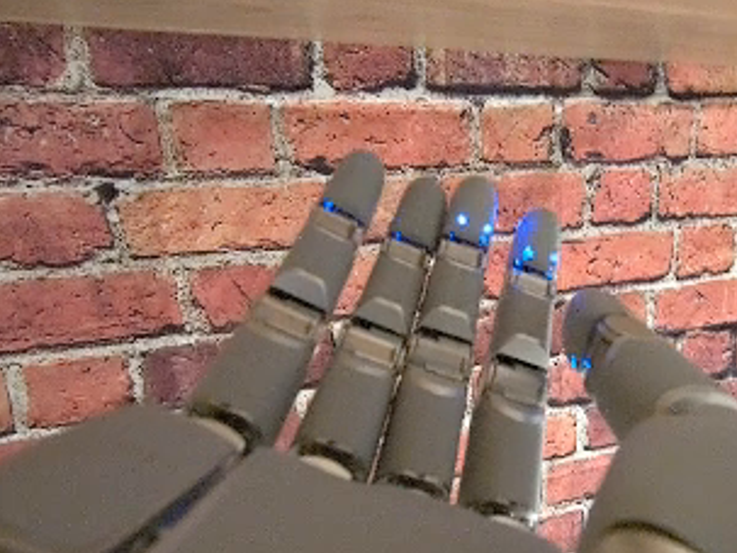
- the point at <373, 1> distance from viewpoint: 17.5 inches
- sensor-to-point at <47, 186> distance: 22.1 inches
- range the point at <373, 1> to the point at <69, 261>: 13.8 inches
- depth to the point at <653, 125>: 24.6 inches
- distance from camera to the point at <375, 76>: 22.9 inches
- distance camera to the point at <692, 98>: 24.7 inches
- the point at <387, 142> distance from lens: 23.2 inches
